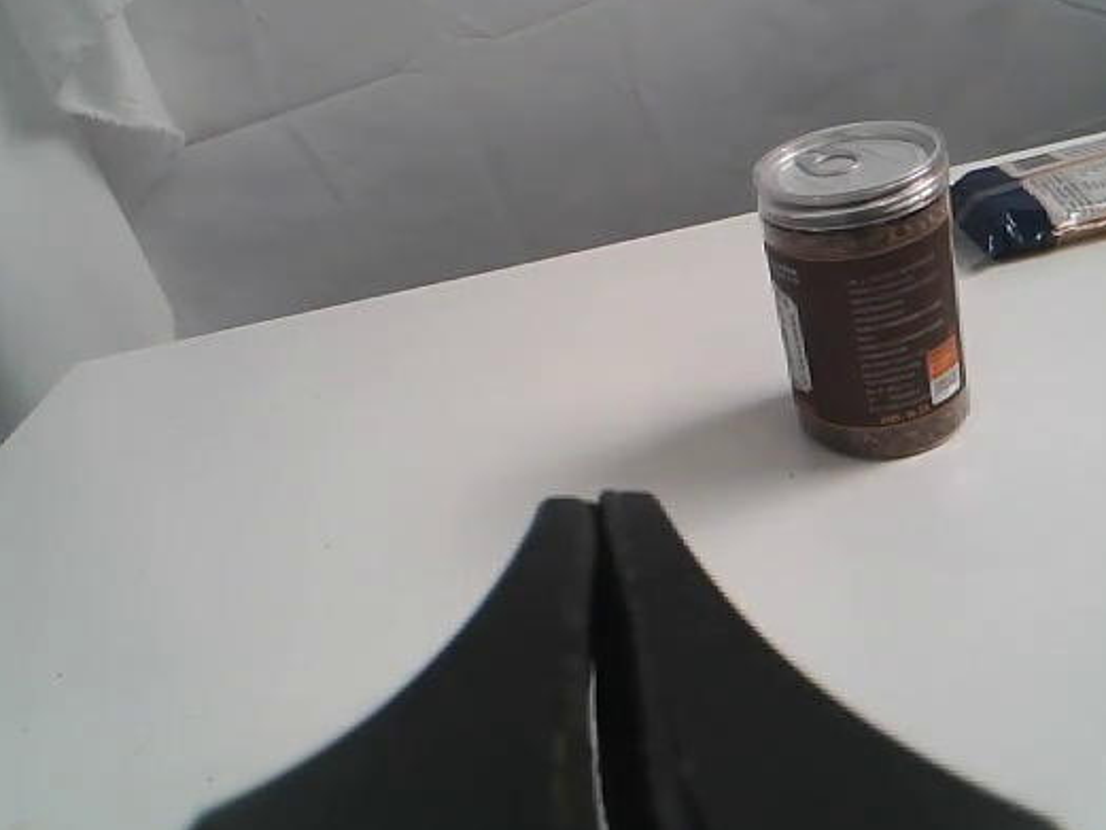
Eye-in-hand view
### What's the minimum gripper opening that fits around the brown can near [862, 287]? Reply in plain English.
The brown can near [862, 287] is roughly 2.6in across.

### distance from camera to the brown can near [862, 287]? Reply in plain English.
The photo places the brown can near [862, 287] at a depth of 14.9in.

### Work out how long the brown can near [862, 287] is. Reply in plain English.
A ruler laid along the brown can near [862, 287] would read about 5.2in.

